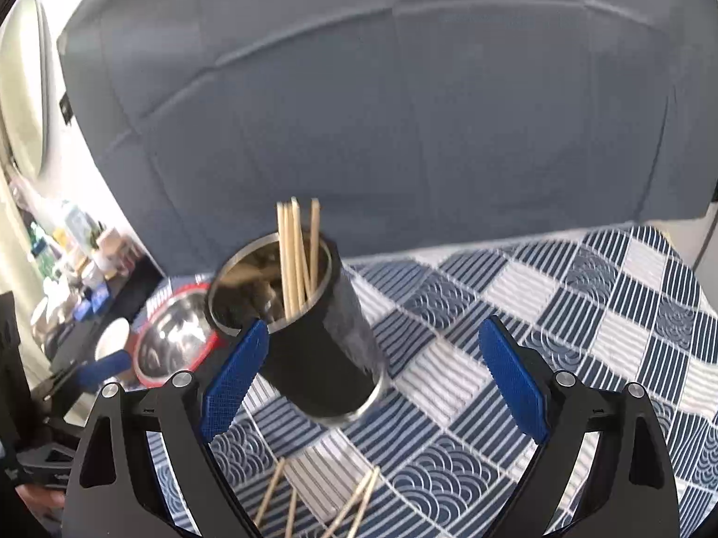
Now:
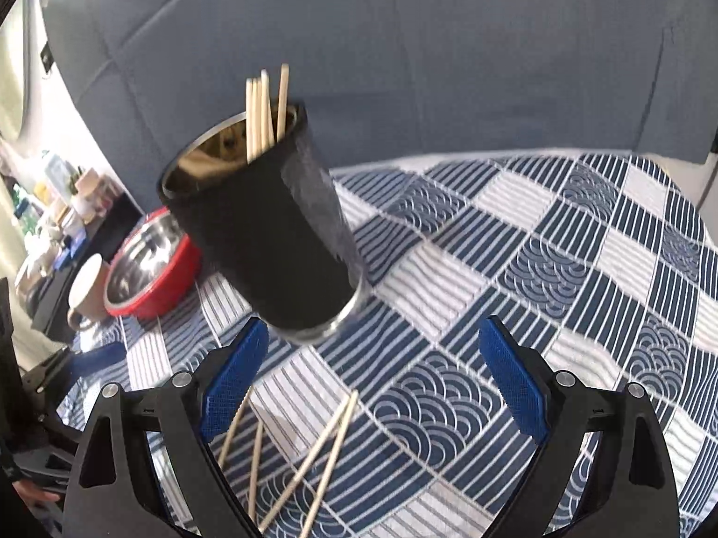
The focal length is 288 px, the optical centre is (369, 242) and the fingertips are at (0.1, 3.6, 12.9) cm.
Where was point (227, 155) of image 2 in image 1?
[258, 264]
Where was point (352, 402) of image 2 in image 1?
[374, 475]
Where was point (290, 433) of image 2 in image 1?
[321, 498]
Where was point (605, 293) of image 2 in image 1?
[597, 376]
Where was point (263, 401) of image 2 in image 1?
[297, 472]
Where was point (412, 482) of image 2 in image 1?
[423, 535]
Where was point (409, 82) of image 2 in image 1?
[425, 181]
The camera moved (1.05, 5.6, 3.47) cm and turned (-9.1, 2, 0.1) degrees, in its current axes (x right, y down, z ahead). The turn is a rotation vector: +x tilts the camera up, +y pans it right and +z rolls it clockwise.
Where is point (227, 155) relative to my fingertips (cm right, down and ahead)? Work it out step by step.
Same point in image 1: (258, 264)
Lens distortion: too large to triangulate
Depth ≈ 19.7 cm
Right of the camera ≈ -11.1 cm
Down from the camera ≈ -6.8 cm
Offset = (right, down, depth) − fingertips = (-11.1, -6.8, 19.7) − (0.1, 3.6, 12.9) = (-11.2, -10.4, 6.8) cm
Between the fingers? no
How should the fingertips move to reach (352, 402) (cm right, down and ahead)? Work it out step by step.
Same point in image 1: (374, 475)
Lens distortion: too large to triangulate
Depth ≈ 19.0 cm
Right of the camera ≈ -1.3 cm
Down from the camera ≈ 11.9 cm
Offset = (right, down, depth) − fingertips = (-1.3, 11.9, 19.0) − (0.1, 3.6, 12.9) = (-1.4, 8.3, 6.1) cm
Between the fingers? no
